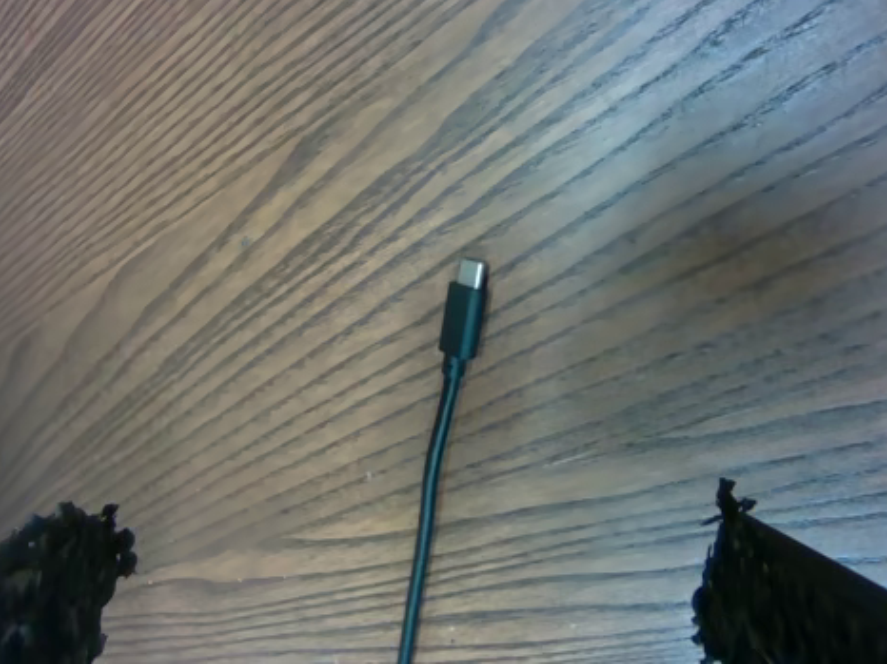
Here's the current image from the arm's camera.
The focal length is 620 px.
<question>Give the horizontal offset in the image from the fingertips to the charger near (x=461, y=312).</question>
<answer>Approximately 12mm to the right.</answer>
